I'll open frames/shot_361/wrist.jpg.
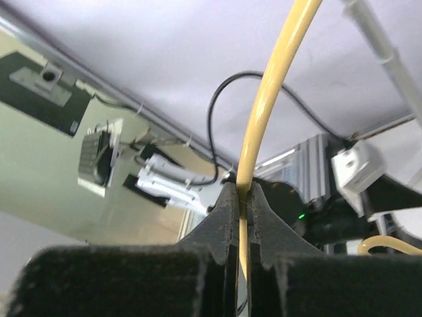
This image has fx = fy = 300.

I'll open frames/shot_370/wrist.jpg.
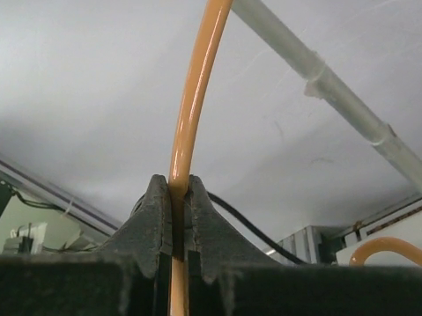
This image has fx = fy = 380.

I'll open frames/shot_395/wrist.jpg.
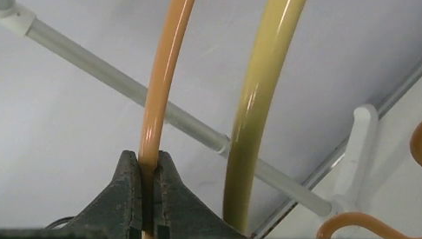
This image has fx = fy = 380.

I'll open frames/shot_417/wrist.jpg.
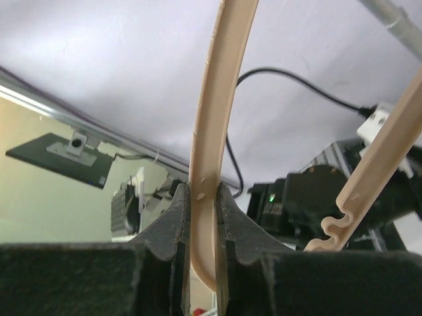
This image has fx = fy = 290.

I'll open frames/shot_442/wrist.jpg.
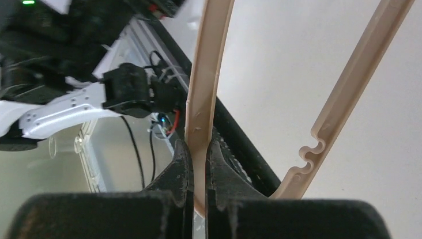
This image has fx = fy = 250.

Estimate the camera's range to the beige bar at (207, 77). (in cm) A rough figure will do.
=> 14
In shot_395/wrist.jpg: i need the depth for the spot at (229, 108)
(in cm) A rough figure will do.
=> 66
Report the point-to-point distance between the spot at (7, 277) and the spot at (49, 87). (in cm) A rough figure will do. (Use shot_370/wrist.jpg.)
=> 61
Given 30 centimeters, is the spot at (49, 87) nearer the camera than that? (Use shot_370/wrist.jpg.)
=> No
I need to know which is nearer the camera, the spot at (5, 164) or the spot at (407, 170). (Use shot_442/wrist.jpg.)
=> spot at (407, 170)
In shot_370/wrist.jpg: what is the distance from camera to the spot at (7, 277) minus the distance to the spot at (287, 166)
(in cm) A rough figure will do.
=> -63
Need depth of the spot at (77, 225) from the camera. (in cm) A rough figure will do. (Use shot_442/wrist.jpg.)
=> 3
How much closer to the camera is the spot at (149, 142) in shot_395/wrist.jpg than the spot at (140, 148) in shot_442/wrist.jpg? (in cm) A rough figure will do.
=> 50
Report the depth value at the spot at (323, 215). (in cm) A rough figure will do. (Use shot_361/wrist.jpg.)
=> 36
